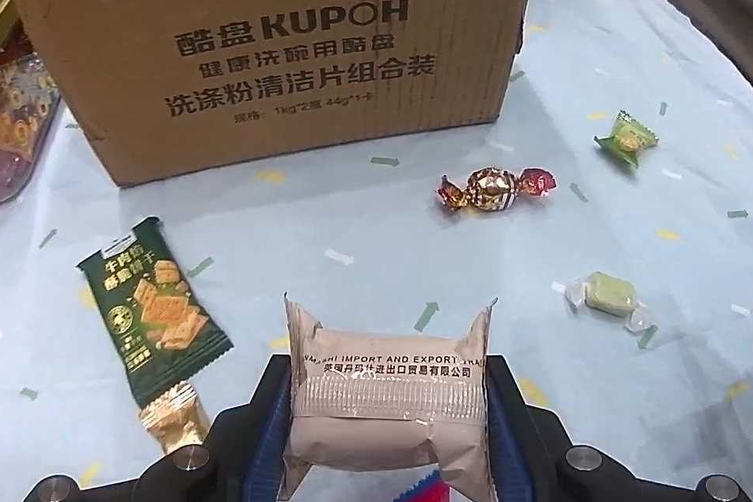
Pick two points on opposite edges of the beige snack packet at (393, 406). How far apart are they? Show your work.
Real span ~ 4.1 cm
Endpoints: (292, 404), (486, 409)
Span in the image = sqrt((486 - 292)**2 + (409 - 404)**2) = 194 px
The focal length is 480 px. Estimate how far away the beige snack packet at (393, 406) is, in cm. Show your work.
Distance from the camera = focal length * real span / span in the image = 480 * 4.1 / 194 = 10.1 cm
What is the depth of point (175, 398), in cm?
18.9
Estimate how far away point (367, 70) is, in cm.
22.2
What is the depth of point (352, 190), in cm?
25.2
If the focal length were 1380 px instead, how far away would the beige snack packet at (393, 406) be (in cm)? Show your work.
Distance from the camera = focal length * real span / span in the image = 1380 * 4.1 / 194 = 29.2 cm
